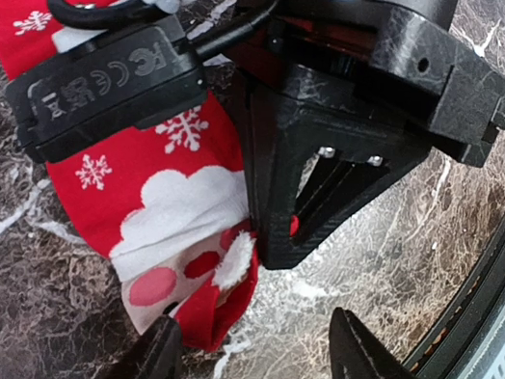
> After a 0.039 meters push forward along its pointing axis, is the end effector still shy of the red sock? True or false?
true
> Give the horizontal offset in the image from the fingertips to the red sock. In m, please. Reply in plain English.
The off-center distance of the red sock from the gripper centerline is 0.042 meters to the left.
